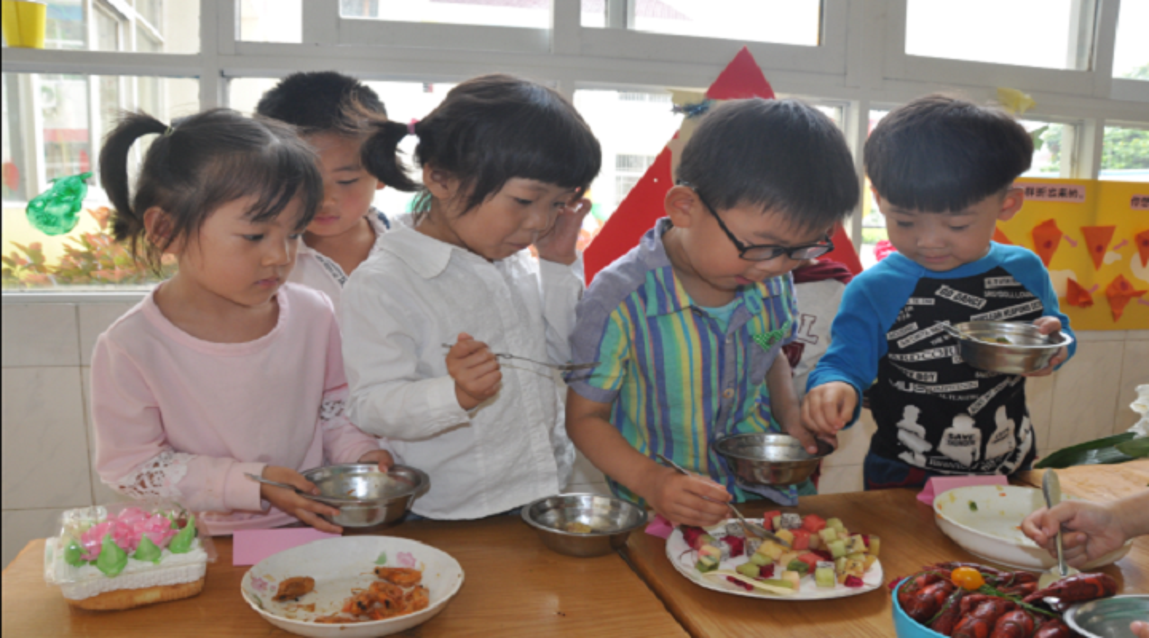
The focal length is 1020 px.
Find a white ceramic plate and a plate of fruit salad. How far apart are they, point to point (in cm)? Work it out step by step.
White ceramic plate: pixel (725, 586), depth ≈ 98.2 cm
Plate of fruit salad: pixel (779, 563), depth ≈ 103.3 cm
Gap across the image ≈ 6.3 cm
Depth gap = 103.3 - 98.2 = 5.1 cm
Distance = √(gap across the image² + depth gap²) = √(6.3² + 5.1²) = 8.1 cm
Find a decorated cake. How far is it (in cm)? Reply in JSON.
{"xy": [126, 557], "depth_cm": 94.5}
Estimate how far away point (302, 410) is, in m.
1.28
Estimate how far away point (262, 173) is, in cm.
117.0
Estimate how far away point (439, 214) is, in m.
1.26
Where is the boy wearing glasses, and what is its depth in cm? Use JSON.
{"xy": [707, 310], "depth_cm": 123.7}
